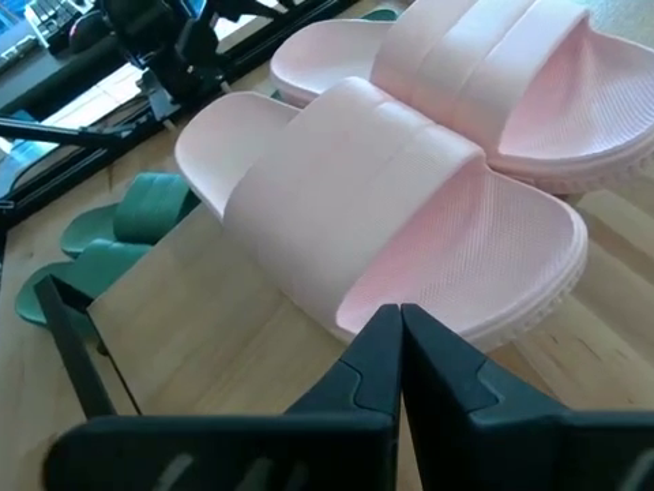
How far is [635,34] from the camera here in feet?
0.749

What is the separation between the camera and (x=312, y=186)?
171 mm

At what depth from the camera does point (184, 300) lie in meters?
0.255

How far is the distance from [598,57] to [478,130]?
0.250 feet

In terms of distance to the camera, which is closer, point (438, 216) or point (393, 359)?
point (393, 359)

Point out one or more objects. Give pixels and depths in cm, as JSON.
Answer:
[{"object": "pink slides", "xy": [380, 191], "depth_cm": 16.0}]

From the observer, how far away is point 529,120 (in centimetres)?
18.1

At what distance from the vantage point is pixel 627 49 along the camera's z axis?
0.191 meters

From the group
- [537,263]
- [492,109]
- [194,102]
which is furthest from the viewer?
[194,102]

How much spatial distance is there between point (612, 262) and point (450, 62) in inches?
8.88

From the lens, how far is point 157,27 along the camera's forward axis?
2.083 ft

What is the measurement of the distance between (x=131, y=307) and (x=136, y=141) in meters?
0.534

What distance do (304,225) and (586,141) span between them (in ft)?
0.387

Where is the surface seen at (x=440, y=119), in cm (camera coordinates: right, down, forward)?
(4.8, -5.3, 18.4)

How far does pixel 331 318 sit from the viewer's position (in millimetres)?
161

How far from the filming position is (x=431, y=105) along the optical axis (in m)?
0.184

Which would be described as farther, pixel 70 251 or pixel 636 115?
pixel 70 251

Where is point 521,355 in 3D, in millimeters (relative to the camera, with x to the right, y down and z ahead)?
(137, 77, 300)
